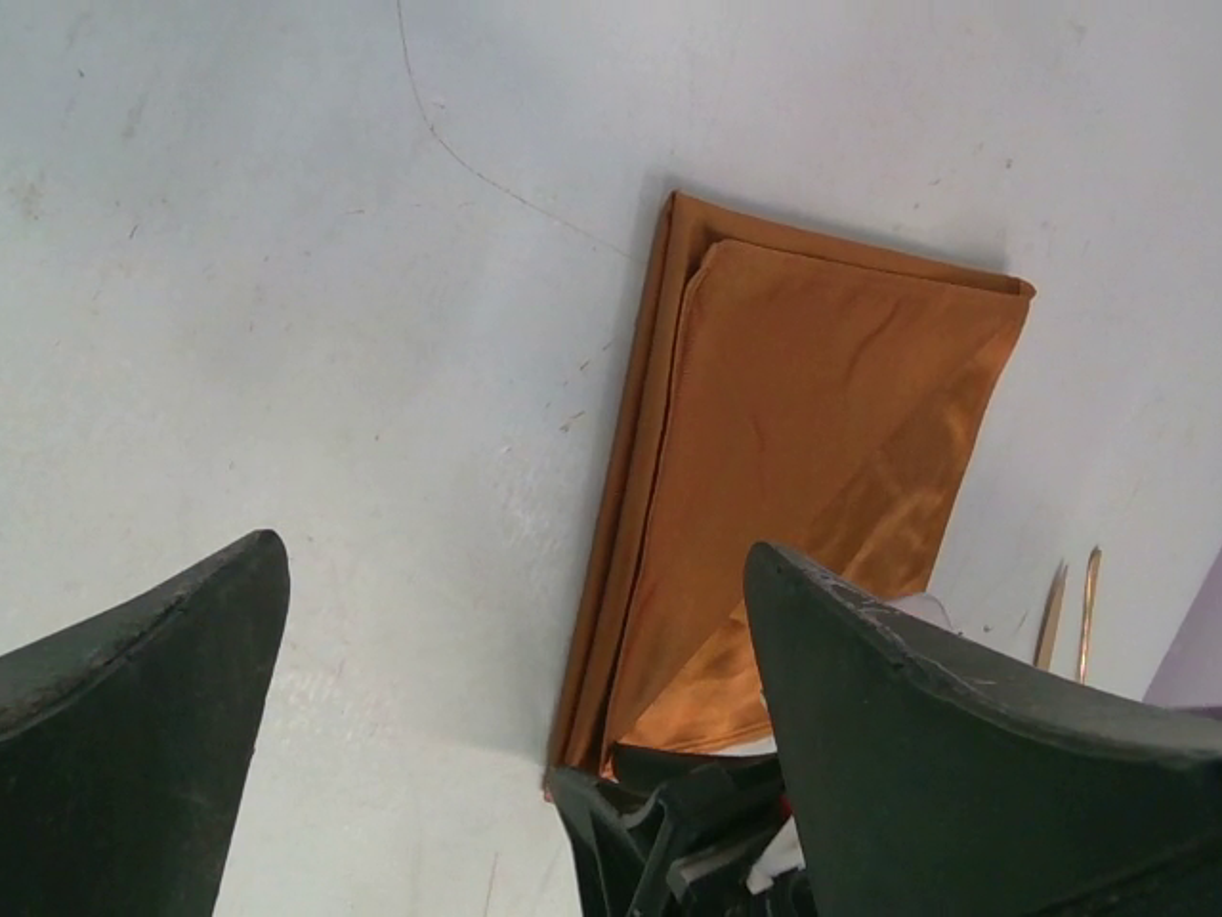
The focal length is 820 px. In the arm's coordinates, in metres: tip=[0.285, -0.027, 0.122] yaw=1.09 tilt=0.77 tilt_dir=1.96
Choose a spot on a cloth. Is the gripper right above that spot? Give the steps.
Cloth: at (821, 344)
Where the gripper would land: (306, 419)
Offset right in the image: about 0.220 m
Offset up in the image: about 0.003 m
Image right, in the arm's axes = (cos(yaw), sin(yaw)) = (cos(1.09), sin(1.09)) = (0.462, 0.887)
Image up, in the arm's axes = (-sin(yaw), cos(yaw)) = (-0.887, 0.462)
Move = offset right * image right + offset up * image up = 0.220 * (0.462, 0.887) + 0.003 * (-0.887, 0.462) = (0.099, 0.197) m
Goal = tip + move = (0.285, -0.027) + (0.099, 0.197) = (0.384, 0.170) m
Distance to move = sqrt(0.099^2 + 0.197^2) = 0.220 m
Lined up (within 0.02 m)? 0.220 >= 0.02, so no
